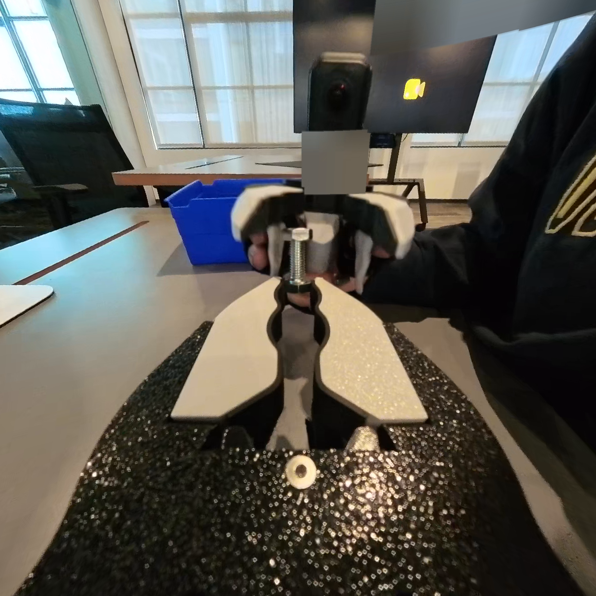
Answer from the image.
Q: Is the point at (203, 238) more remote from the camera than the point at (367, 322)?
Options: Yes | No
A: Yes
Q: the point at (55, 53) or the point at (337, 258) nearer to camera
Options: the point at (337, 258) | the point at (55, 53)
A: the point at (337, 258)
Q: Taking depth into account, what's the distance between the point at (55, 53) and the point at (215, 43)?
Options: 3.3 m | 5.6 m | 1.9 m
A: 1.9 m
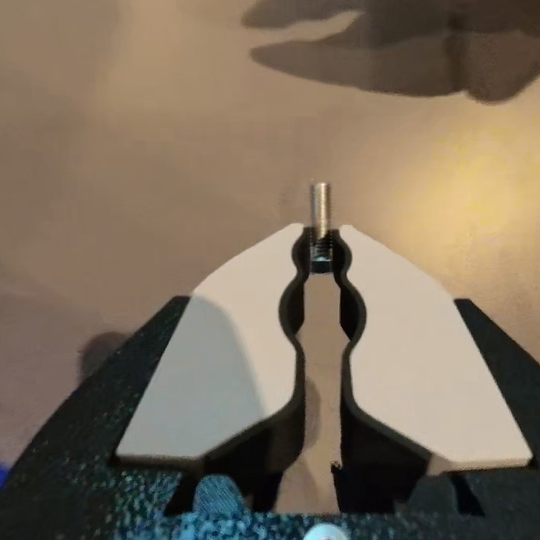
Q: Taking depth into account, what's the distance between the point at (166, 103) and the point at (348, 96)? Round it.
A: 0.1 m.
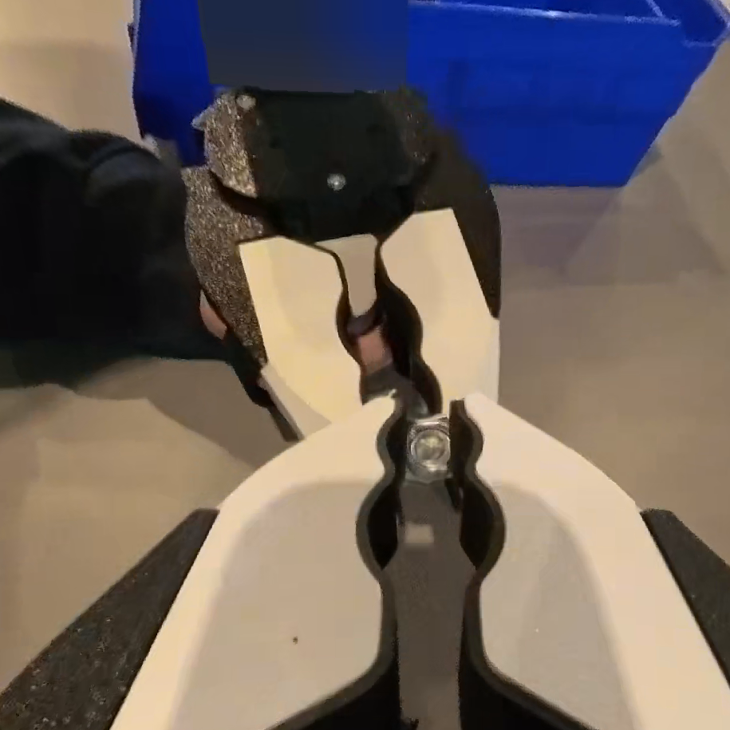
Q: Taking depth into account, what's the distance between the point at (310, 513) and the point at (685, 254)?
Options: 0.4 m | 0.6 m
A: 0.4 m
